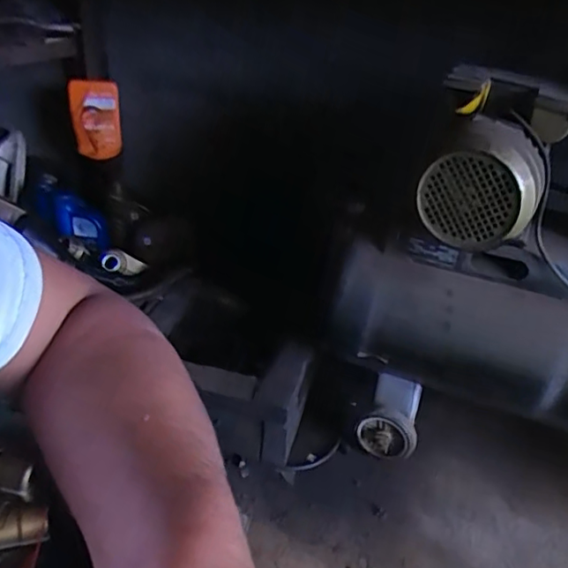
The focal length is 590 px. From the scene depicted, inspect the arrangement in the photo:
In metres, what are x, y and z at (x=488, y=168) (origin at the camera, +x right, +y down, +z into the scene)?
(0.266, -0.151, 0.756)

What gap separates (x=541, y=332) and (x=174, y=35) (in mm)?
1052

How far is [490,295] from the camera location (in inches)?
35.45

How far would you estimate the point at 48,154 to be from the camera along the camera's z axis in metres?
1.62

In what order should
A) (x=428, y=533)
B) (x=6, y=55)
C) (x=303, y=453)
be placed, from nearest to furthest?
(x=428, y=533) → (x=303, y=453) → (x=6, y=55)

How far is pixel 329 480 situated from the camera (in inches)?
40.99

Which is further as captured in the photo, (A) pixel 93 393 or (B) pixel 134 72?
(B) pixel 134 72

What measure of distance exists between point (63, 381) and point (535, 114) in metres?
0.76

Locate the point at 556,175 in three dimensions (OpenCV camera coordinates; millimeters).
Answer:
(513, -205, 1087)

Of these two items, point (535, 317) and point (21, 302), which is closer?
point (21, 302)

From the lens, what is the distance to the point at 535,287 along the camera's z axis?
88.7 cm

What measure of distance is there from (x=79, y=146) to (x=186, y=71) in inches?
12.98

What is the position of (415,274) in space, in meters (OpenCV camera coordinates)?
(0.212, -0.015, 0.932)

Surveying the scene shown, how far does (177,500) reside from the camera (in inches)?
8.56

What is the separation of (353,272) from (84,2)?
39.68 inches

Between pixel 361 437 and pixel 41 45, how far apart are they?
1.14 metres

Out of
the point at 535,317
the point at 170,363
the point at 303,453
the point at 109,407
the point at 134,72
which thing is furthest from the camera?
the point at 134,72

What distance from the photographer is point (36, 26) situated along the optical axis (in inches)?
54.58

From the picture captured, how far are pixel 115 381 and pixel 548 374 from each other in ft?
2.52

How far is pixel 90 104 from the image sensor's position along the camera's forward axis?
4.709 feet

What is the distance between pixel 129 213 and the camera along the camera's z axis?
1.57 meters

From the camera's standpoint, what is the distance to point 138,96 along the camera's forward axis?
1517mm

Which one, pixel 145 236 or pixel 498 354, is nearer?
pixel 498 354
